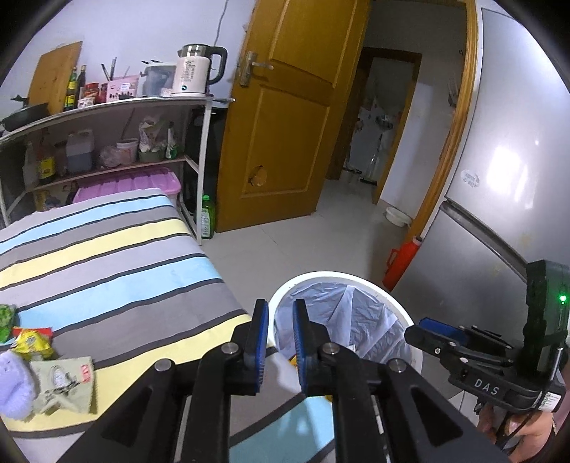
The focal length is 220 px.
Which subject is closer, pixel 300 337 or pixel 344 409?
pixel 344 409

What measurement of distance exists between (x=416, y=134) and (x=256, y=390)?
8.413 ft

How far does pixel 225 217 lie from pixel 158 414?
119.4cm

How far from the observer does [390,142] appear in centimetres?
306.9

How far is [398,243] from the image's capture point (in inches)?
65.88

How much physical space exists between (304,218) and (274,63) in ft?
3.60

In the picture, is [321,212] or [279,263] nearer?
[279,263]

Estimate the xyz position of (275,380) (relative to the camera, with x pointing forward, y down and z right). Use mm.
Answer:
(161, 111, -6)

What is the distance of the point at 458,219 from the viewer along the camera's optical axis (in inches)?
17.50

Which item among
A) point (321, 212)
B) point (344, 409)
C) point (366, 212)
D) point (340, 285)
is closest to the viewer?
point (344, 409)

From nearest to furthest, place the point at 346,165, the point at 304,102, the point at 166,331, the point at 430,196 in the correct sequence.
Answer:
the point at 166,331, the point at 430,196, the point at 304,102, the point at 346,165

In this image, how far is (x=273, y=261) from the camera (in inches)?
44.69

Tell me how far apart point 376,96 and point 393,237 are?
2.36 metres

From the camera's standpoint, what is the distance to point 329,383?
0.07 m

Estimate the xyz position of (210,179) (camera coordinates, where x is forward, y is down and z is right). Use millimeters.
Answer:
(1070, -367, -383)

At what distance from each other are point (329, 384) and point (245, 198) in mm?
1197

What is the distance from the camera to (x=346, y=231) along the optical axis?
1.62 metres

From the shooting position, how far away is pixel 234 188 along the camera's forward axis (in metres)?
1.11

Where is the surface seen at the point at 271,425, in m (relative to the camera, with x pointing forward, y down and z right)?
(0.126, 0.134, -0.008)

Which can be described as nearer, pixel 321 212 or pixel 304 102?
pixel 304 102

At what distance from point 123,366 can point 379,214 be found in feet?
7.83

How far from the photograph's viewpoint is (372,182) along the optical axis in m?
3.23

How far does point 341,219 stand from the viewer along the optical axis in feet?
5.82
